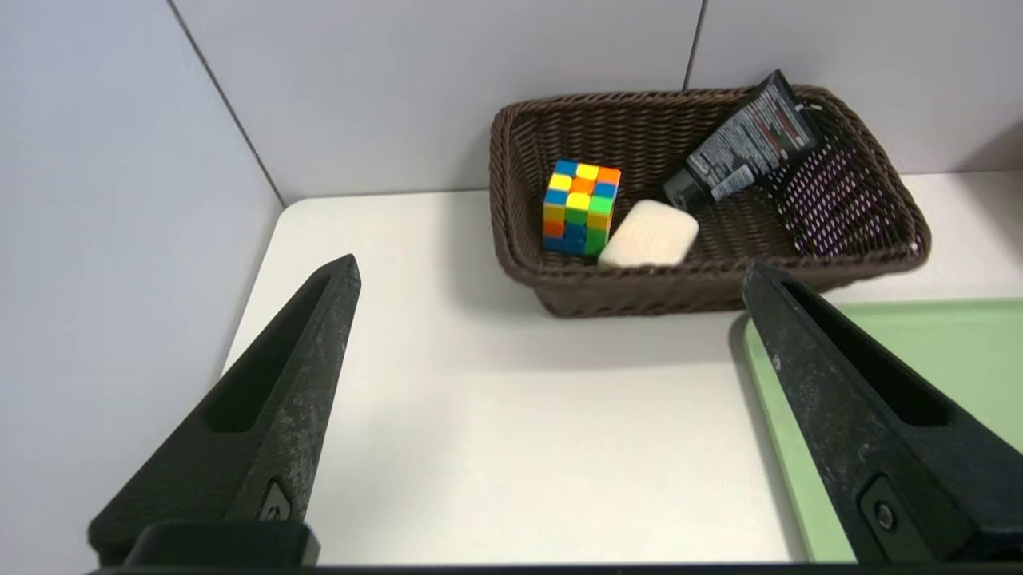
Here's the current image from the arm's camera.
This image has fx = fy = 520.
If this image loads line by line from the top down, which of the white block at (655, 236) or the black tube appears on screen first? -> the black tube
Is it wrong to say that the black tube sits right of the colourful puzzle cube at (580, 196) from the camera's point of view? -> no
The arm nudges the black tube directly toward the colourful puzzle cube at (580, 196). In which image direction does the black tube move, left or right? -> left
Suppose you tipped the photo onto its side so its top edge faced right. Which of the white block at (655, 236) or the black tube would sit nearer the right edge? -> the black tube
